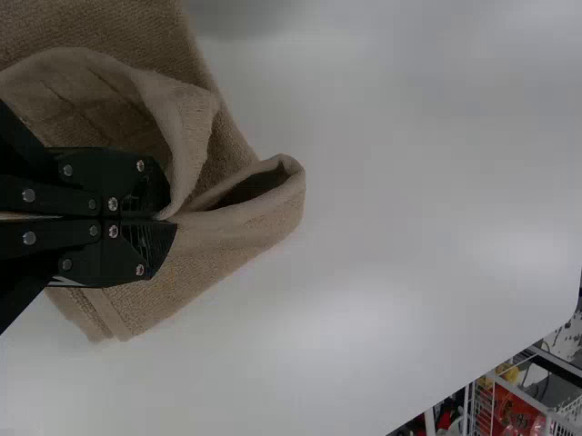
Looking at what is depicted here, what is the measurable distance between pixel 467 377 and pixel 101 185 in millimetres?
558

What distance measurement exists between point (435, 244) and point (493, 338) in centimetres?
21.6

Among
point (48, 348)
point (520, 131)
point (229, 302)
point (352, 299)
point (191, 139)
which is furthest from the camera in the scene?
point (520, 131)

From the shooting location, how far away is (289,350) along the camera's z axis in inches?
14.28

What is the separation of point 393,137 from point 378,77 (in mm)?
62

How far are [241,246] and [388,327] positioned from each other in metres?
0.226

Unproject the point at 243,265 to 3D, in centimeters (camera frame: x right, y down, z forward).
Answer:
(-4.6, 4.5, 32.2)

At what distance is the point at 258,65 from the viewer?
29.5cm

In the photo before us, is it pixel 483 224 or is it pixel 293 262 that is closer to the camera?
pixel 293 262

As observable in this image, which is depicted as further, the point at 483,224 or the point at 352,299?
the point at 483,224

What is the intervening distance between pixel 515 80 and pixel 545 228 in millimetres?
235

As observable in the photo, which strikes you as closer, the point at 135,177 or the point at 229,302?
the point at 135,177

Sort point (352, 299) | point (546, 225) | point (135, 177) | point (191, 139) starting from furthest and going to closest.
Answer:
1. point (546, 225)
2. point (352, 299)
3. point (191, 139)
4. point (135, 177)

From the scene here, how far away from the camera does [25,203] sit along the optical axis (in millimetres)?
111

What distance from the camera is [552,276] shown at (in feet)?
1.880

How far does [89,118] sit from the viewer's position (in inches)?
9.67

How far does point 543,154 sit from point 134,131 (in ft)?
1.725

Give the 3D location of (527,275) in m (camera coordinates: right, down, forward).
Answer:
(0.354, 0.091, 0.541)

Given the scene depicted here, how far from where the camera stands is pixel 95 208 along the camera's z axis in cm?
14.0

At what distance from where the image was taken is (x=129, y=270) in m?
0.159

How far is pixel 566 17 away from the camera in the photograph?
0.467 meters

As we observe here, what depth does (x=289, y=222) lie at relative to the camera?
299mm

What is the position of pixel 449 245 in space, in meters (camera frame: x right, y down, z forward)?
(0.193, 0.037, 0.446)
